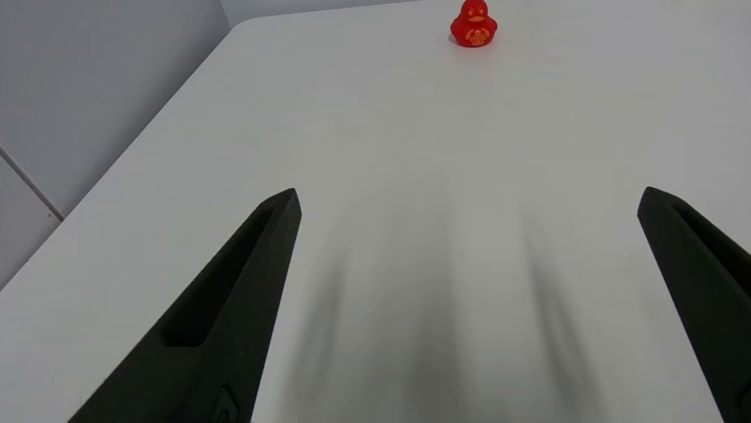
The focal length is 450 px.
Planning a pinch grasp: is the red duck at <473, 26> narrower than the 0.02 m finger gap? no
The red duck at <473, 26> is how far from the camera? 43.3 cm
